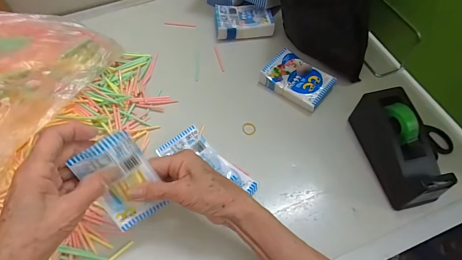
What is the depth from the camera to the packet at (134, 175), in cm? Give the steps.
Edges: (94, 142), (146, 218)
Physical size parallel to the image plane ≈ 9.6 cm
Size in the image = √((146 − 94)² + (218 − 142)²) = 92 px
Focal length ≈ 290 px
Depth = focal length × physical size / size in the image = 290 × 9.6 / 92 = 30.3 cm
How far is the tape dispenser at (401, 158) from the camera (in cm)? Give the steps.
Edges: (376, 91), (432, 201)
Physical size parallel to the image plane ≈ 16.7 cm
Size in the image = √((432 − 376)² + (201 − 91)²) = 123 px
Depth = focal length × physical size / size in the image = 290 × 16.7 / 123 = 39.4 cm
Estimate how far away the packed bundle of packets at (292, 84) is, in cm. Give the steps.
Edges: (267, 62), (325, 97)
Physical size parallel to the image plane ≈ 11.0 cm
Size in the image = √((325 − 267)² + (97 − 62)²) = 68 px
Depth = focal length × physical size / size in the image = 290 × 11.0 / 68 = 46.9 cm
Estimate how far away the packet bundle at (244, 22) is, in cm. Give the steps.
Edges: (215, 23), (274, 23)
Physical size parallel to the image plane ≈ 11.4 cm
Size in the image = 274 − 215 = 59 px
Depth = focal length × physical size / size in the image = 290 × 11.4 / 59 = 56.0 cm
